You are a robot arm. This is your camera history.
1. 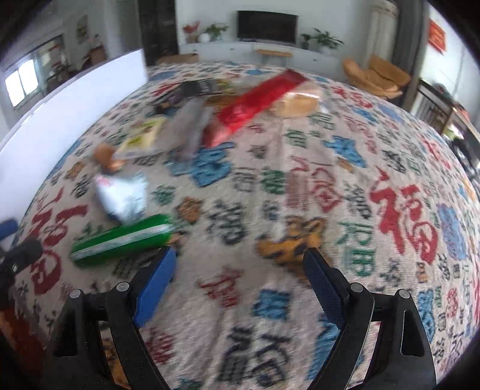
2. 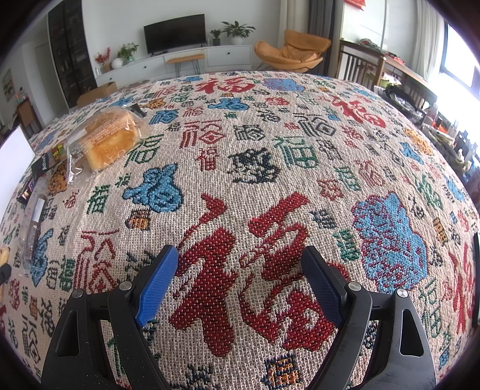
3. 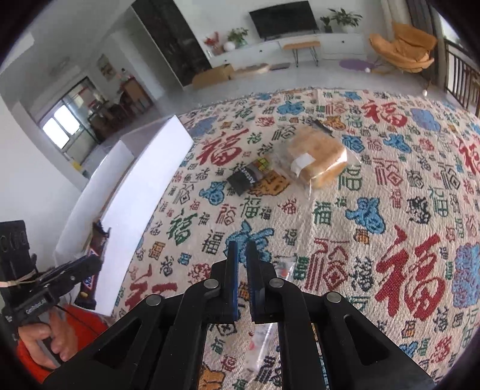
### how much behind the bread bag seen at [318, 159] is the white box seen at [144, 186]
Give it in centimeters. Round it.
12 cm

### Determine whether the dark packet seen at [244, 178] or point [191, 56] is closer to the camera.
the dark packet seen at [244, 178]

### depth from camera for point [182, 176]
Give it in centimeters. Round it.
41 cm

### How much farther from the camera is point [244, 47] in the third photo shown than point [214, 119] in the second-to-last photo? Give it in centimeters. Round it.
180 cm

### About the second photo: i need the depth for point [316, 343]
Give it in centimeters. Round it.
8 cm

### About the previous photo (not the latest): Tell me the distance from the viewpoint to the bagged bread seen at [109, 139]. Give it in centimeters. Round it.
15 cm

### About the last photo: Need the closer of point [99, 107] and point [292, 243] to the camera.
point [292, 243]

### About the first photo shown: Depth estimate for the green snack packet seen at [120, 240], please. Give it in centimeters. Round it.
10 cm

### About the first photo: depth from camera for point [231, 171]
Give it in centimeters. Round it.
16 cm

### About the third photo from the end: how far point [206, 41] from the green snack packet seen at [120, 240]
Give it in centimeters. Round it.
311 cm

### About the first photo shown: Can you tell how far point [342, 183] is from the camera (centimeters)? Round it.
16 cm

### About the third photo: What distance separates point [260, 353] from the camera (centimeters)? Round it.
16 cm

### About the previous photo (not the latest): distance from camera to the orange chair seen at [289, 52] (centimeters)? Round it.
154 cm

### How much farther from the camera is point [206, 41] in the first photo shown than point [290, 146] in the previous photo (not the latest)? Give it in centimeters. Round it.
184 cm

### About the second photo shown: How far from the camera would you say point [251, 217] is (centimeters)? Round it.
13 cm

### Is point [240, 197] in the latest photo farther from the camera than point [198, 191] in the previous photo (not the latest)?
yep

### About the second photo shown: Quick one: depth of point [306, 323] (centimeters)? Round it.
9 cm

